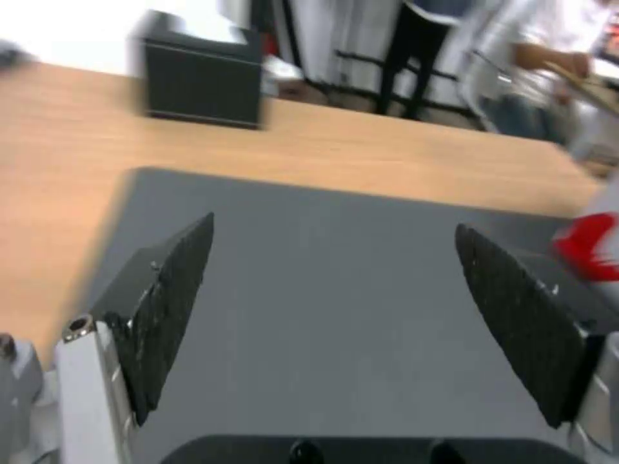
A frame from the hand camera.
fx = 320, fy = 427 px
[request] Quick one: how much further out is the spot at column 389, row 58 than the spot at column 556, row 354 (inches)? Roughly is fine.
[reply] Looks like 79 inches.
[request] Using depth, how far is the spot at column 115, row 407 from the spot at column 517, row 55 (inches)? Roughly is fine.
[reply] They're about 86 inches apart.
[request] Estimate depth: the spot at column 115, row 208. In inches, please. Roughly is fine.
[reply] The camera is 15 inches from the spot at column 115, row 208.
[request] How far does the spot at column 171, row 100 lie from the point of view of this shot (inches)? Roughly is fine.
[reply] I'd estimate 20 inches.
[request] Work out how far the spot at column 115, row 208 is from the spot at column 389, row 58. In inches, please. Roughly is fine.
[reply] 81 inches or so.
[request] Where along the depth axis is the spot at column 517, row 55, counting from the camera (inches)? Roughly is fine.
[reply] Somewhere near 68 inches.
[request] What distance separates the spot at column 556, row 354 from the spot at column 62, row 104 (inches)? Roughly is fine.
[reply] Somewhere around 26 inches.
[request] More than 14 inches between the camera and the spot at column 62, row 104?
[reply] Yep.
